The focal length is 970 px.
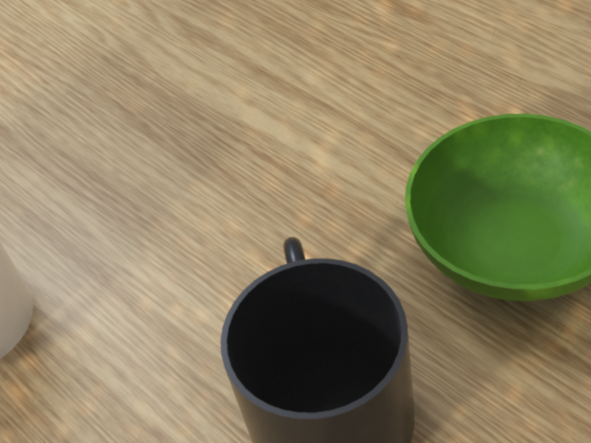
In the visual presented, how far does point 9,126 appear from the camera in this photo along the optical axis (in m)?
0.689

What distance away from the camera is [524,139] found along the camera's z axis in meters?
0.580

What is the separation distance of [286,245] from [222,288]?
90mm

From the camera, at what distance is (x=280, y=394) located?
0.521 metres

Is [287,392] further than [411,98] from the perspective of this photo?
No

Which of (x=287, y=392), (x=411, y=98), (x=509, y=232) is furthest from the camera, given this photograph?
(x=411, y=98)

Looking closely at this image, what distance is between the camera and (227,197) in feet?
2.034

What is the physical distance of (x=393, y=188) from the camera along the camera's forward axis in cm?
60.6

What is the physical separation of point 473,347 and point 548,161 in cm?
12.7

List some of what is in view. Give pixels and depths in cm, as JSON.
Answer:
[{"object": "bowl", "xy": [519, 206], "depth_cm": 57.9}, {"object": "mug", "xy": [318, 365], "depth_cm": 52.9}]

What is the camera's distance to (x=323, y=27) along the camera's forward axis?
711 millimetres

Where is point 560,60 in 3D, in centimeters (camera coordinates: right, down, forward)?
(17.8, -10.8, 65.7)

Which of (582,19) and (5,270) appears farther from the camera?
(582,19)

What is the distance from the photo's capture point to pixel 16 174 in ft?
2.160

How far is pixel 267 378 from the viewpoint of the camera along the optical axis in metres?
0.524

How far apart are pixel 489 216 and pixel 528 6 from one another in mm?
198

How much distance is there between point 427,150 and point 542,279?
0.098m

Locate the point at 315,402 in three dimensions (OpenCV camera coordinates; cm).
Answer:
(1.1, 9.6, 51.5)
